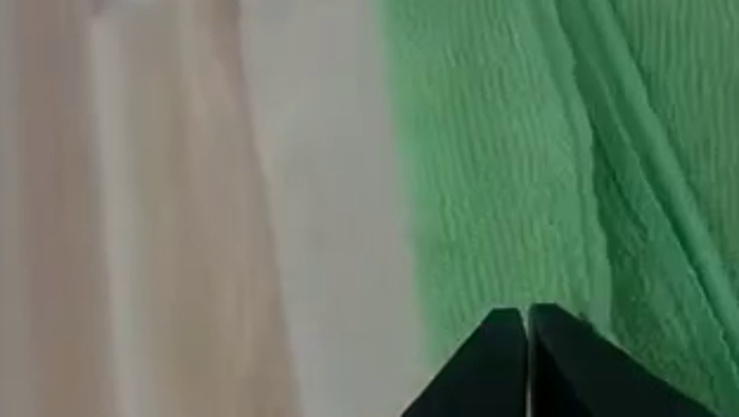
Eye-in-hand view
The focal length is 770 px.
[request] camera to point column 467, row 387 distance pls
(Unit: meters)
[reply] ~0.077 m
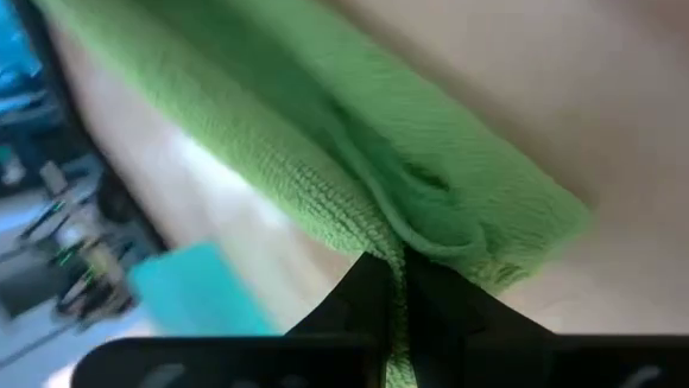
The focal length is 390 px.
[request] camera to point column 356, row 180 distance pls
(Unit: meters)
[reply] ~0.106 m
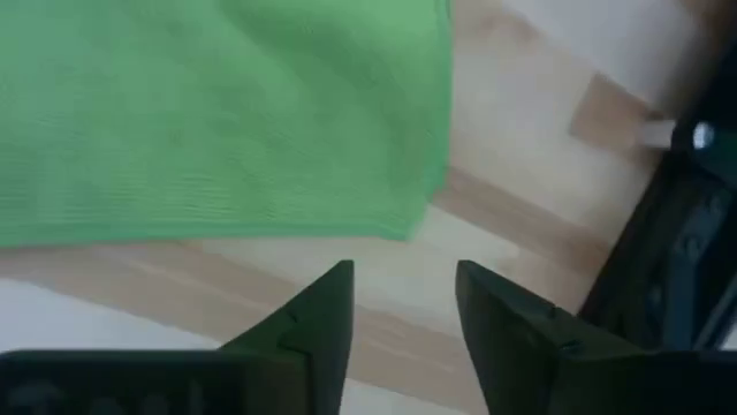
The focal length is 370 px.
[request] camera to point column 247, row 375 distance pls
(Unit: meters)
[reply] ~0.036 m
